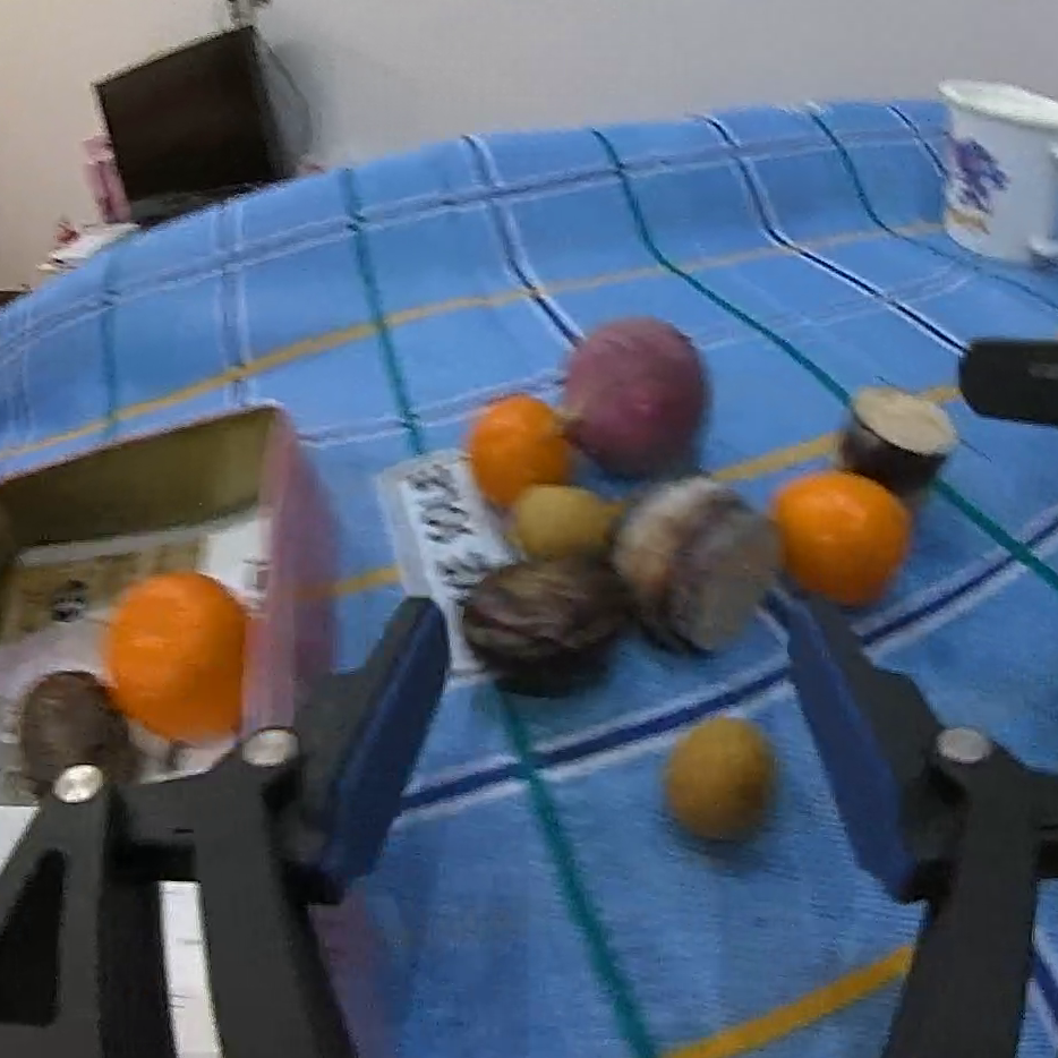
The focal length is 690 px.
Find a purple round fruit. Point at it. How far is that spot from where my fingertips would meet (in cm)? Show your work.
Where the fingertips would meet: at (617, 616), depth ≈ 13.1 cm
Purple round fruit: at (638, 393), depth ≈ 21.0 cm
Ahead = object depth - fingertip depth = 21.0 - 13.1 = 7.9 cm
Right of the fingertips ≈ 0.6 cm
Down from the fingertips ≈ -4.7 cm
Straight-line distance = sqrt(ahead^2 + right^2 + down^2) = sqrt(7.9^2 + 0.6^2 + (-4.7)^2) = 9.2 cm
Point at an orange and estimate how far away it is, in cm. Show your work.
Location: (517, 449)
Edges: (470, 472), (557, 427)
Size in pixels = sqrt((557 - 470)^2 + (472 - 427)^2) = 98 px
Physical size ≈ 3.1 cm
Distance = focal length * physical size / size in pixels = 690 * 3.1 / 98 = 21.8 cm
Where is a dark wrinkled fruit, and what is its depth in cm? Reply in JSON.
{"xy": [542, 622], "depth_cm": 15.8}
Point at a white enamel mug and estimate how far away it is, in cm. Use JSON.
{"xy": [1012, 182], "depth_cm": 33.4}
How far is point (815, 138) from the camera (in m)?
0.42
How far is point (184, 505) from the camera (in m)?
0.21
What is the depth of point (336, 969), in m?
0.09
